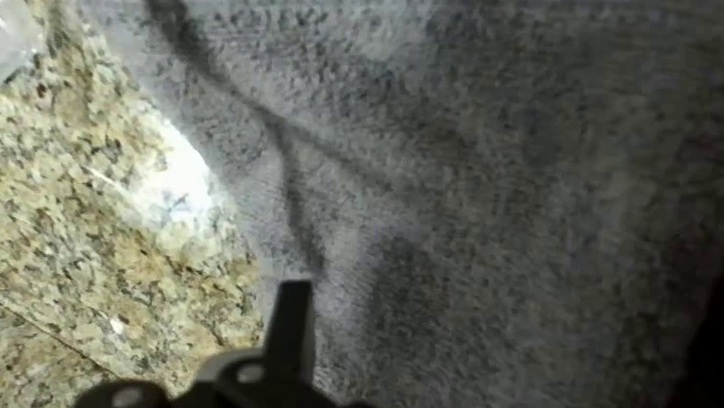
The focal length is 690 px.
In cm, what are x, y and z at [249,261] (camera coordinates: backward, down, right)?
(-28.0, 2.3, -4.5)

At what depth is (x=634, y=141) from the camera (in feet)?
0.451

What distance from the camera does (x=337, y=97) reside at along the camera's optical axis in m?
0.174

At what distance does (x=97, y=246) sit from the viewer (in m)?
0.314

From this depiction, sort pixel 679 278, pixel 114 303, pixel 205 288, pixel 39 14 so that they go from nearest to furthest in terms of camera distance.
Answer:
pixel 679 278 → pixel 39 14 → pixel 205 288 → pixel 114 303

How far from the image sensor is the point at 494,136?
0.158 m

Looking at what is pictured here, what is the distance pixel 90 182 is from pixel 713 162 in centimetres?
23.8

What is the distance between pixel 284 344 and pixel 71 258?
0.769 feet

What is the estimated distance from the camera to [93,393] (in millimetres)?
107

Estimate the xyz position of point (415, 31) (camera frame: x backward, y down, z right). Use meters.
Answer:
(-0.159, -0.039, 0.012)

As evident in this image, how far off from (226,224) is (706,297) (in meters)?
0.181

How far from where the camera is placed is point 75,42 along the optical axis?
24.6cm

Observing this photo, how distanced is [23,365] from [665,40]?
0.350 metres

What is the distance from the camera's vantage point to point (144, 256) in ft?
0.998

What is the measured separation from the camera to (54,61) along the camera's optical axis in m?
0.255

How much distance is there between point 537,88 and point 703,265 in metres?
0.050

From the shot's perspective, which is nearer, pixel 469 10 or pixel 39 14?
pixel 469 10

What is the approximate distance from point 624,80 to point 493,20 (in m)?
0.031

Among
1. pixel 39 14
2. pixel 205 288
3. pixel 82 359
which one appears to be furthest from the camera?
pixel 82 359

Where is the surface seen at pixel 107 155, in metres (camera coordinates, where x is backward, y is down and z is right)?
(-0.275, -0.019, -0.100)

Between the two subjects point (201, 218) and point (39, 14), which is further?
point (201, 218)

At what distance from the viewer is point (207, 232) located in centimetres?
27.9
